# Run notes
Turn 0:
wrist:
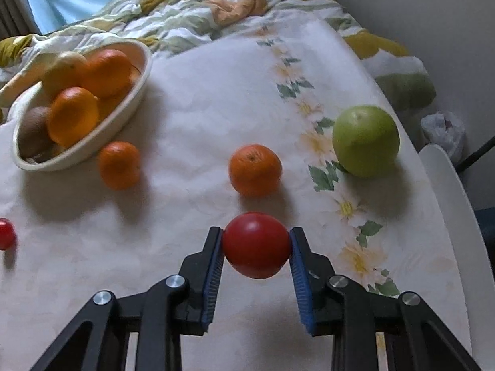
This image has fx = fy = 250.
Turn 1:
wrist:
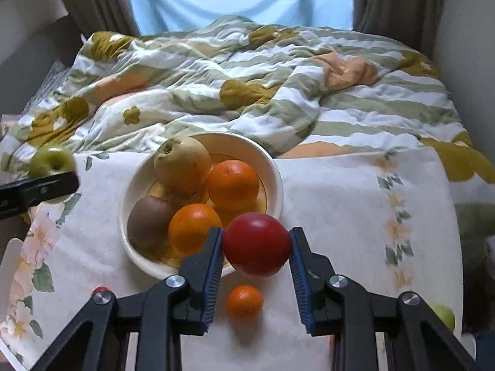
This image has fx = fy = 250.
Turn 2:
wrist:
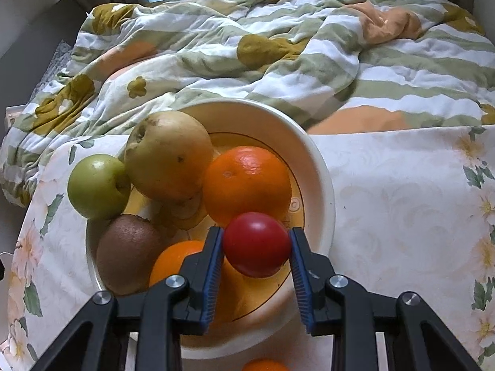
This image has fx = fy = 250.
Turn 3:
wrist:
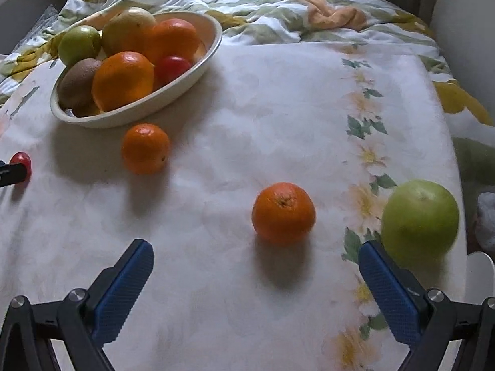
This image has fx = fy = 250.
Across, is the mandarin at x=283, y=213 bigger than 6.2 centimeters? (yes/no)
no

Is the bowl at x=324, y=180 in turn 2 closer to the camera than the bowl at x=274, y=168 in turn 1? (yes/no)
yes

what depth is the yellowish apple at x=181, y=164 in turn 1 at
~26.9 centimeters

